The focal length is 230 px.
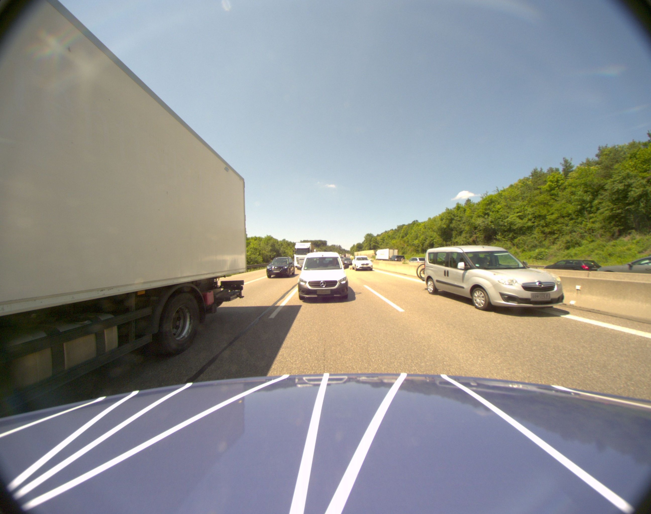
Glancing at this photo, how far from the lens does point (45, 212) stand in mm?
1985

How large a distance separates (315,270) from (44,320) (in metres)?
8.23

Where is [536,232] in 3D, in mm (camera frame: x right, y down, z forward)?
(33658, -4392, 36659)

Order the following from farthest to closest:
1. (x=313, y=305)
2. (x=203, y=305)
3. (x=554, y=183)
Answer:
(x=554, y=183)
(x=313, y=305)
(x=203, y=305)

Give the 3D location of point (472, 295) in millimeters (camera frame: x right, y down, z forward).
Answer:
(4064, 1011, 6391)

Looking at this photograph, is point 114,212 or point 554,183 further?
point 554,183

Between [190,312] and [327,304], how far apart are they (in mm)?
4785

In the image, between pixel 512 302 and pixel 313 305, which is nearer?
pixel 512 302

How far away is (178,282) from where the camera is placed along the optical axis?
3725 mm

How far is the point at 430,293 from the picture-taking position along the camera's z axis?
29.2ft

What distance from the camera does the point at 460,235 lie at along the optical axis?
61.1m

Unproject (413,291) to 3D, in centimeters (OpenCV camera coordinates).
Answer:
(399, 148, 1058)

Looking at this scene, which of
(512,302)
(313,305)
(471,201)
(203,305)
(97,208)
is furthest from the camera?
(471,201)

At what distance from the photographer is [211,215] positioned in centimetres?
489

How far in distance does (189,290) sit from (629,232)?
152 ft

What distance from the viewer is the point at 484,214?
5105cm

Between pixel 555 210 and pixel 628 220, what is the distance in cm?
900

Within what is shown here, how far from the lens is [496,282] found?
19.0ft

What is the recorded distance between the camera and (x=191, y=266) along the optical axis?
409 centimetres

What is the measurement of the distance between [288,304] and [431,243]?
7525cm

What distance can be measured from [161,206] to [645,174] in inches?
1819

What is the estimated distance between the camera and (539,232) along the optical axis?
119 feet

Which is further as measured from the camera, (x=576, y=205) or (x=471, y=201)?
(x=471, y=201)
